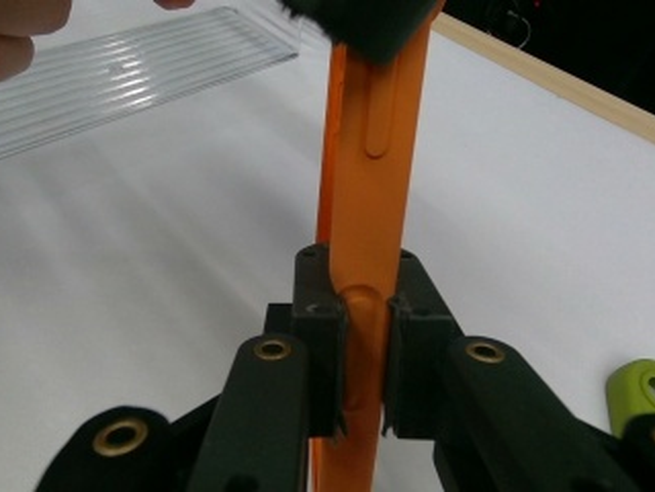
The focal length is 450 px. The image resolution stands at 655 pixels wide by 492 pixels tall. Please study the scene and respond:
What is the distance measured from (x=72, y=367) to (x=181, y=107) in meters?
0.176

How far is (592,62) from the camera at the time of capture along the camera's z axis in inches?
49.02

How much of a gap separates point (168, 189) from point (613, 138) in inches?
11.49

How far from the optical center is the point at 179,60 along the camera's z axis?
314mm

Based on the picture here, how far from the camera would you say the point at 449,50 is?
36.7 centimetres

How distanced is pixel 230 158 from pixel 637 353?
221 millimetres

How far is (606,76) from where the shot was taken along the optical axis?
1219mm

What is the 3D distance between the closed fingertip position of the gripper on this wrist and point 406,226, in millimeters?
127

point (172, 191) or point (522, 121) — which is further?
point (522, 121)

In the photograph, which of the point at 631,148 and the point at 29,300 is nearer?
the point at 29,300

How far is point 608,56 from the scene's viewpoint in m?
1.199

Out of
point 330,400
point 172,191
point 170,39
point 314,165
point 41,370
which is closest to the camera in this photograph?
point 330,400

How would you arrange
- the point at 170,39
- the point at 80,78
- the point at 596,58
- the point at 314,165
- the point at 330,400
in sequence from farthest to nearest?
the point at 596,58, the point at 170,39, the point at 80,78, the point at 314,165, the point at 330,400

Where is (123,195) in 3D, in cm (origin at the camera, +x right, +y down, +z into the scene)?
(-10.5, -2.6, 22.5)

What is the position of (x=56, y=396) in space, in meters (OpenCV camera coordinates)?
(-0.099, 0.055, 0.157)

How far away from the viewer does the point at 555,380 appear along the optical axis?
0.186 metres

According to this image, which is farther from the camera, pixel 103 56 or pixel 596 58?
pixel 596 58

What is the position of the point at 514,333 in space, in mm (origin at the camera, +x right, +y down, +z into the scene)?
(82, 38, 198)

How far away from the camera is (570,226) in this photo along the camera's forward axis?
246 mm

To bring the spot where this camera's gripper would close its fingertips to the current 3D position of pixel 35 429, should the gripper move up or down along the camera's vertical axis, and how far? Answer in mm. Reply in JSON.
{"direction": "down", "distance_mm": 56}

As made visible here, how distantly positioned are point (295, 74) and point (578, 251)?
0.700ft

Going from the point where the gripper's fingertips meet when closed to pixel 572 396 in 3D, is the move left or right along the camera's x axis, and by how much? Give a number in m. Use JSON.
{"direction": "right", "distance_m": 0.094}

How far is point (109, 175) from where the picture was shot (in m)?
0.233

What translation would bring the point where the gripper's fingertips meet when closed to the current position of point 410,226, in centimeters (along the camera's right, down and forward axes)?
(3.9, -1.9, 12.0)

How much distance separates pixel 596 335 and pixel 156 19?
0.370m

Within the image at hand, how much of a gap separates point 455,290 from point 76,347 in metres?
0.164

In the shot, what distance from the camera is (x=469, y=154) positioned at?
27.8 centimetres
